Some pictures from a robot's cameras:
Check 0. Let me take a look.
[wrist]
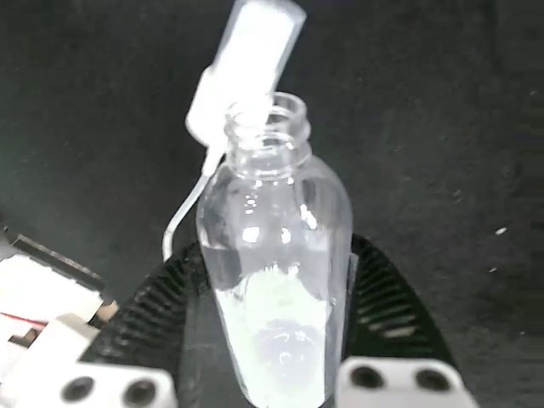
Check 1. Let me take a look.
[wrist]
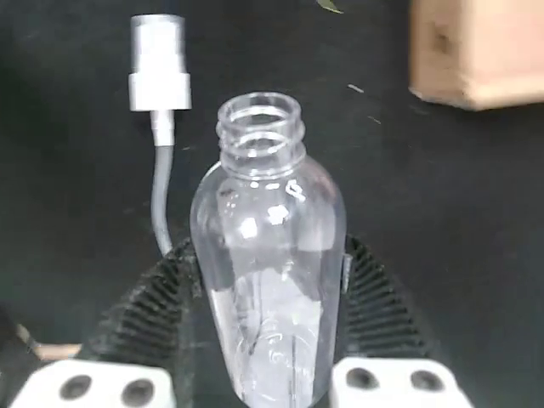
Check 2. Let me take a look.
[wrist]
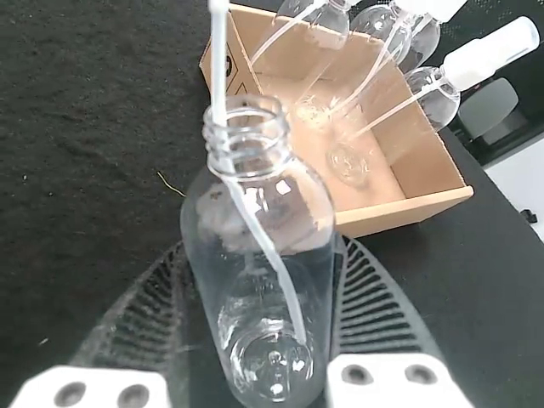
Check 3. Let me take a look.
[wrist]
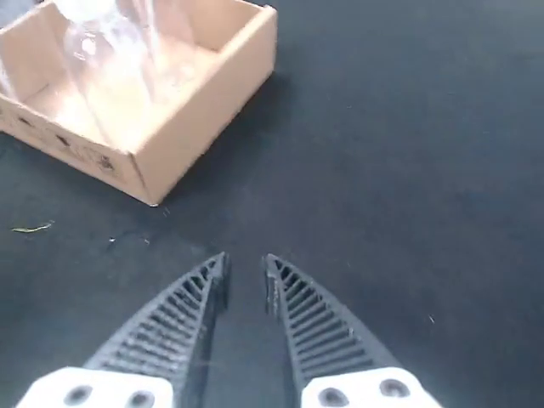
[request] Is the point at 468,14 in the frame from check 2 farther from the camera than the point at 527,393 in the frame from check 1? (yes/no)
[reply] yes
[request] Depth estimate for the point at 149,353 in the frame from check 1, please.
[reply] roughly 0.088 m
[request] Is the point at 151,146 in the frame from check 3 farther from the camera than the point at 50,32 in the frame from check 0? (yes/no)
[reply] yes
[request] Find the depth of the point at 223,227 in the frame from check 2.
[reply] roughly 0.104 m
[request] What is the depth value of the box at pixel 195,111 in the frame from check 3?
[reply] roughly 0.237 m
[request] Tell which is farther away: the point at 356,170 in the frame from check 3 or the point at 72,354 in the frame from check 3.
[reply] the point at 356,170 in the frame from check 3
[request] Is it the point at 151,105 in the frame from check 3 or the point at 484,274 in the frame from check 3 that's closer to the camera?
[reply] the point at 484,274 in the frame from check 3
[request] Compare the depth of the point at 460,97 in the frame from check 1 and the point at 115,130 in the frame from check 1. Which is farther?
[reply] the point at 115,130 in the frame from check 1
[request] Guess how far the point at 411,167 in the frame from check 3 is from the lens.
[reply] roughly 0.237 m
